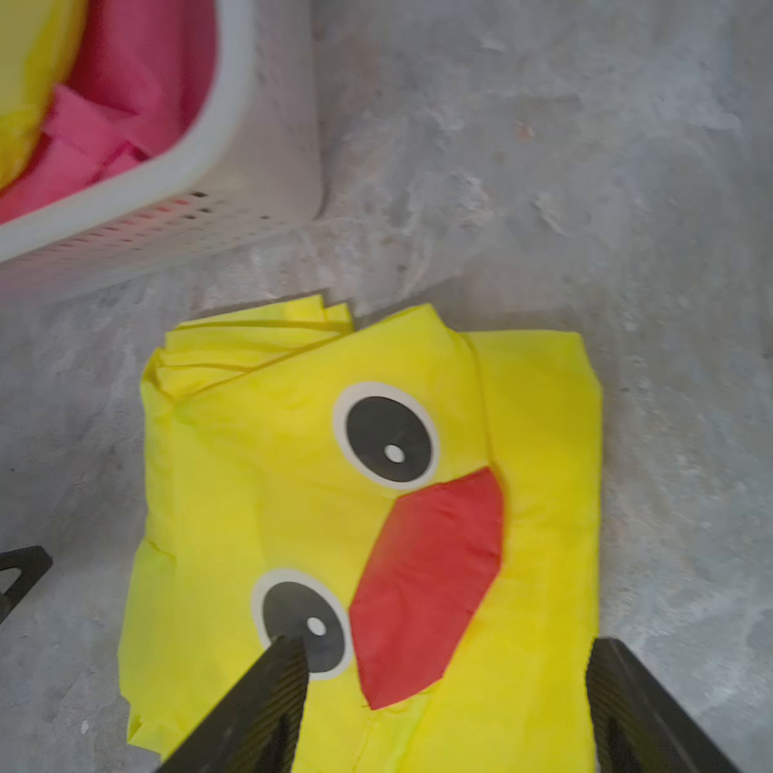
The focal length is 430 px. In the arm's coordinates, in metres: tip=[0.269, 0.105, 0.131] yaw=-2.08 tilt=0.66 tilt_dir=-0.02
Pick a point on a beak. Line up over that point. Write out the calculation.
Beak: pixel (435, 556)
Where the gripper would land: (535, 545)
Offset right in the image ≈ -0.048 m
Offset up in the image ≈ -0.007 m
Image right, in the arm's axes = (cos(yaw), sin(yaw)) = (cos(-2.08), sin(-2.08)) = (-0.487, -0.873)
Image up, in the arm's axes = (-sin(yaw), cos(yaw)) = (0.873, -0.487)
Move = offset right × image right + offset up × image up = -0.048 × (-0.487, -0.873) + (-0.007) × (0.873, -0.487) = (0.017, 0.045) m
Goal = tip + move = (0.269, 0.105) + (0.017, 0.045) = (0.286, 0.150) m
Distance to move = √(0.017² + 0.045²) = 0.048 m
Lined up already (within 0.02 m)? 0.048 ≥ 0.02, so no
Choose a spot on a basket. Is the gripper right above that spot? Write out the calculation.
Basket: pixel (234, 183)
Where the gripper would land: (535, 545)
Offset right in the image ≈ -0.102 m
Offset up in the image ≈ 0.138 m
Image right, in the arm's axes = (cos(yaw), sin(yaw)) = (cos(-2.08), sin(-2.08)) = (-0.487, -0.873)
Image up, in the arm's axes = (-sin(yaw), cos(yaw)) = (0.873, -0.487)
Move = offset right × image right + offset up × image up = -0.102 × (-0.487, -0.873) + 0.138 × (0.873, -0.487) = (0.170, 0.022) m
Goal = tip + move = (0.269, 0.105) + (0.170, 0.022) = (0.439, 0.127) m
Distance to move = √(0.170² + 0.022²) = 0.171 m
Lined up (within 0.02 m)? 0.171 ≥ 0.02, so no
